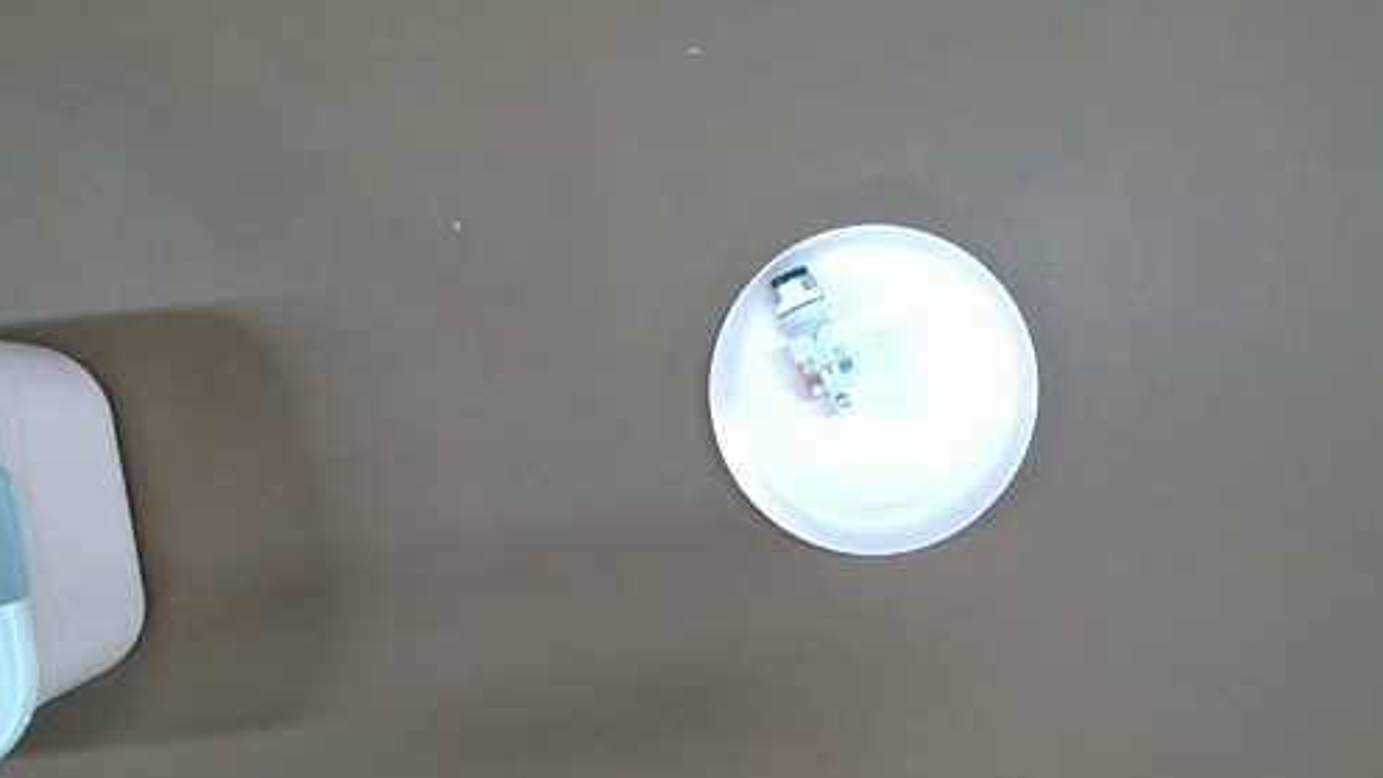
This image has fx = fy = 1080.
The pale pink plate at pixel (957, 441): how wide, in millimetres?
186mm, roughly.

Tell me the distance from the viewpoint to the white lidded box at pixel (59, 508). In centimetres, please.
55.5cm, roughly.

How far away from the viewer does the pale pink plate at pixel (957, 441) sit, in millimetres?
Looks like 623mm.

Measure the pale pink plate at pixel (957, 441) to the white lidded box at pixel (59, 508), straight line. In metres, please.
About 0.481m.

